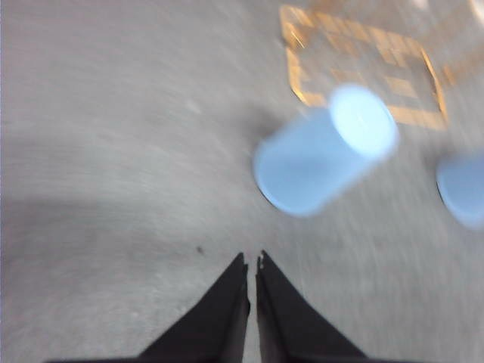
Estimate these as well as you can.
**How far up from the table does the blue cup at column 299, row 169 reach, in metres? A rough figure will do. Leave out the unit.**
0.11

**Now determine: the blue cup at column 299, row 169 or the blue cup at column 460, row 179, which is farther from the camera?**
blue cup at column 460, row 179

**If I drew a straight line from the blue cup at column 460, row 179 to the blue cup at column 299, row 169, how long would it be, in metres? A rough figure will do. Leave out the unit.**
0.23

